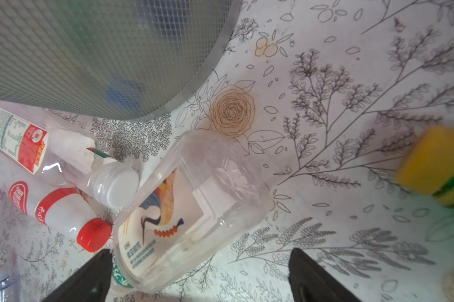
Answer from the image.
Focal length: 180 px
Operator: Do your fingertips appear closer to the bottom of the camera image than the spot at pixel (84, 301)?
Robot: no
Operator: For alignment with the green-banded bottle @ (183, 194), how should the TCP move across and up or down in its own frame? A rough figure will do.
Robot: left: 0.01 metres, up: 0.03 metres
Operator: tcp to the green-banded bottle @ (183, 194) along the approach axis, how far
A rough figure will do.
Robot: 0.01 metres
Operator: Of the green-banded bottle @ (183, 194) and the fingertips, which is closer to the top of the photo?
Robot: the green-banded bottle @ (183, 194)
